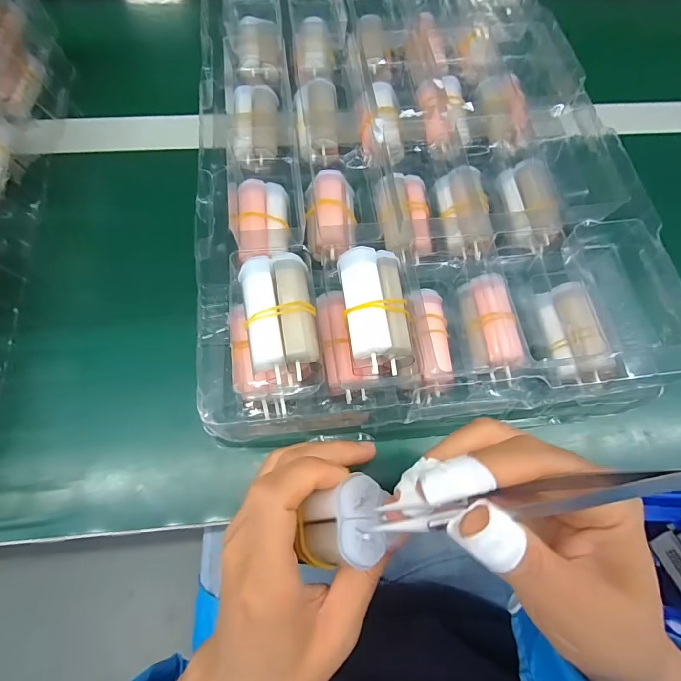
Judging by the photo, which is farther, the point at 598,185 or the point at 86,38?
the point at 86,38

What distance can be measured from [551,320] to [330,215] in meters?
0.167

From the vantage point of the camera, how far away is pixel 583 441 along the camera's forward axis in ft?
0.826

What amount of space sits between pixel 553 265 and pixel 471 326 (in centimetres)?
6.7

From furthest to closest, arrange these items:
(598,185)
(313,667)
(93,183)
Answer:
(93,183) → (598,185) → (313,667)

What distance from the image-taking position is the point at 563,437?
254 mm

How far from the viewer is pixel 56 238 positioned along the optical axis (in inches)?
11.71

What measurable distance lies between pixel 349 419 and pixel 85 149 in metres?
0.330

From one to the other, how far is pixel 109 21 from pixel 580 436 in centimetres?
135.9

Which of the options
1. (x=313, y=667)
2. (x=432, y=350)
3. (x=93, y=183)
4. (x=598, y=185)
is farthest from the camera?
(x=93, y=183)

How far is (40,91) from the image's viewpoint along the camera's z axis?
0.331 m

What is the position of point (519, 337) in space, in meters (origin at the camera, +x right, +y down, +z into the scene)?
(0.113, -0.002, 0.244)

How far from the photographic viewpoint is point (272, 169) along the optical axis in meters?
0.302

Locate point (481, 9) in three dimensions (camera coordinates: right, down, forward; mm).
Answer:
(127, -297, 345)

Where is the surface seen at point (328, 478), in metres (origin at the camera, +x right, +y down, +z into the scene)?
(-0.005, 0.060, 0.167)

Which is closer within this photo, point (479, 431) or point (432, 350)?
point (479, 431)

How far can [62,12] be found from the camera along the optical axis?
0.902 metres

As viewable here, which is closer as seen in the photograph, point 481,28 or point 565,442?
point 565,442

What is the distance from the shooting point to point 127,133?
1.169 feet

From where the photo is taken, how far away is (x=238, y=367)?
0.647 feet

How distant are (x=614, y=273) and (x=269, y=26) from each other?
0.351 m

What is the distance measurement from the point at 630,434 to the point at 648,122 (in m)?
1.102

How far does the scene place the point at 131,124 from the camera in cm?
35.8
